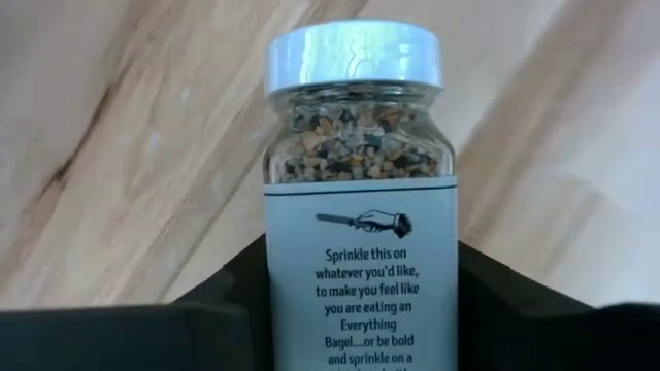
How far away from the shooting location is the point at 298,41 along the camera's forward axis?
0.065 metres

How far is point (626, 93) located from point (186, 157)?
0.622ft

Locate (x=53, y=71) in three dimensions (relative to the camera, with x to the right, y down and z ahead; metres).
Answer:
(-0.120, -0.050, 0.142)

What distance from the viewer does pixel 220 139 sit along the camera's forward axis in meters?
0.143

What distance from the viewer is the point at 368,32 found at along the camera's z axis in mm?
63

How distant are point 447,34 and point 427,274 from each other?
11.4 cm

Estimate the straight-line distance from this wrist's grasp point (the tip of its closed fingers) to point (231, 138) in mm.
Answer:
74

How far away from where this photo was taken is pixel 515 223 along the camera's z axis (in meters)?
0.143

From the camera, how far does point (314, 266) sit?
0.068 metres

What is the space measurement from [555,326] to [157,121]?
0.496 feet

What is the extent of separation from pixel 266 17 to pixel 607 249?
0.582ft

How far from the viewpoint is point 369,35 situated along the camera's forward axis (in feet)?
0.207

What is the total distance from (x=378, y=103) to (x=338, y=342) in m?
0.049

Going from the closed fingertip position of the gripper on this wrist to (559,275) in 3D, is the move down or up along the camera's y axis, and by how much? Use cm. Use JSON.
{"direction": "down", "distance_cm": 1.9}

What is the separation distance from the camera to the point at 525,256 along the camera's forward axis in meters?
0.144

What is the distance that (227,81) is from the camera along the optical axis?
0.142 metres

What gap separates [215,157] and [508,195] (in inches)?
5.01

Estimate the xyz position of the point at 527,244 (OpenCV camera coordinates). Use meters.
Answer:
(0.085, 0.024, 0.143)

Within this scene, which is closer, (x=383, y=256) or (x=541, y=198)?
(x=383, y=256)

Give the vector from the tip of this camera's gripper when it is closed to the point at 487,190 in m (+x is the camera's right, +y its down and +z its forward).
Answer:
(0.056, -0.018, 0.033)

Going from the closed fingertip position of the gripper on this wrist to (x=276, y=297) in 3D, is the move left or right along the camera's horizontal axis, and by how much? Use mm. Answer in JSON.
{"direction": "left", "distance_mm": 21}

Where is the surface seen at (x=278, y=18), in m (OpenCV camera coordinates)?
(-0.022, -0.072, 0.140)

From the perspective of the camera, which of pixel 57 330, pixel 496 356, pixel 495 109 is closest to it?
pixel 57 330

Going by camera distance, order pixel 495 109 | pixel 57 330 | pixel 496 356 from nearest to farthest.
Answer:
pixel 57 330 < pixel 496 356 < pixel 495 109

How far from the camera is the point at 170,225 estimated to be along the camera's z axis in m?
0.145

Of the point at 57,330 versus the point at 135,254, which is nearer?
the point at 57,330

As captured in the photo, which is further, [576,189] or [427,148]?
[576,189]
